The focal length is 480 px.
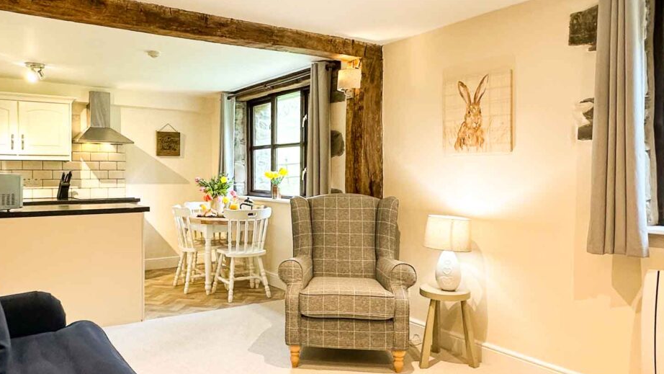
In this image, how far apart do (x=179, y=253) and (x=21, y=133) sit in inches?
98.3

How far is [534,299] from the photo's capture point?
3209 mm

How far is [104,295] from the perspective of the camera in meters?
3.63

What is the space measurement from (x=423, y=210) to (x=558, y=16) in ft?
5.04

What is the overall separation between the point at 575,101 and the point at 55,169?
215 inches

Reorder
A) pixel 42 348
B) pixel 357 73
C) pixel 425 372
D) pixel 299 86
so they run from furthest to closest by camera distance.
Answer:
1. pixel 299 86
2. pixel 357 73
3. pixel 425 372
4. pixel 42 348

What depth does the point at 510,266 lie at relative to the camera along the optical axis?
3.34 metres

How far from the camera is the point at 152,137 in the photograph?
20.4 feet

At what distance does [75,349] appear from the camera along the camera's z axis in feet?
5.97

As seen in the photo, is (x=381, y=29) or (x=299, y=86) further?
(x=299, y=86)

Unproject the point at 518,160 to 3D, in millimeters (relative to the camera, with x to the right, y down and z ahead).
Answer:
(1147, -165, 3288)

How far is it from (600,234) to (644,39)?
1040 mm

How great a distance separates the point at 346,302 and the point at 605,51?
1.98 m

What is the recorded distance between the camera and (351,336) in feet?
10.3

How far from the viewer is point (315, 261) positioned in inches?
147

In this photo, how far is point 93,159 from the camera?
5762 millimetres

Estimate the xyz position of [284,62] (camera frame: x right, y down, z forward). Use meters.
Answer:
(-0.50, -1.22, 4.74)

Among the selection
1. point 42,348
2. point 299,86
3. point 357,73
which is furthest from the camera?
point 299,86

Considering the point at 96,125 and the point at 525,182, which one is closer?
the point at 525,182

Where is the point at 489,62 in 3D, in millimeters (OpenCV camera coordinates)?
(1011, -827, 3429)

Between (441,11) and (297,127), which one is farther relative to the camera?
(297,127)

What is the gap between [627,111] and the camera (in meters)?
2.67

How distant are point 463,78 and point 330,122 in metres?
1.36
